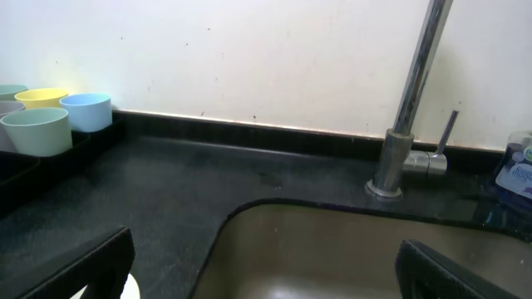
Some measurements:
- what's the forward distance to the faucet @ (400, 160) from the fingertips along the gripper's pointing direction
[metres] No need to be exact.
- about 0.25 metres
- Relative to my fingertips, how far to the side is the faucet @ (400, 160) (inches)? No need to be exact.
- right 7 inches
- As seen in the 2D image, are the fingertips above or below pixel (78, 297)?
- above
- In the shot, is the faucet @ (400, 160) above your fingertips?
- yes
